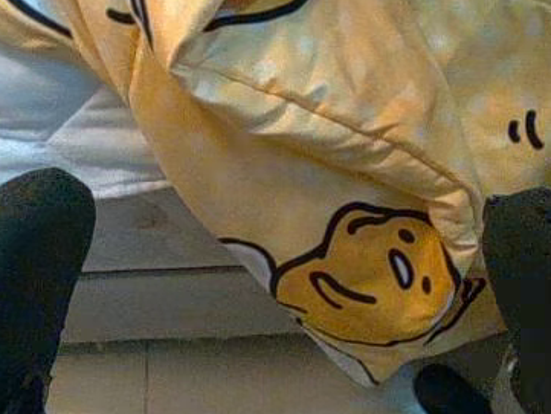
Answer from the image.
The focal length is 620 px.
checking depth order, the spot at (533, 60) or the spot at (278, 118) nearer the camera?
That would be the spot at (278, 118).
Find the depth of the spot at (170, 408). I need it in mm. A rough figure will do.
820mm or so.
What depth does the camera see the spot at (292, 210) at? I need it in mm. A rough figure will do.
Approximately 376mm.
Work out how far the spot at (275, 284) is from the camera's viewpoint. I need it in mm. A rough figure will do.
Looks like 443mm.
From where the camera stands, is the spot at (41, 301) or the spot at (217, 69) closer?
The spot at (41, 301) is nearer the lens.
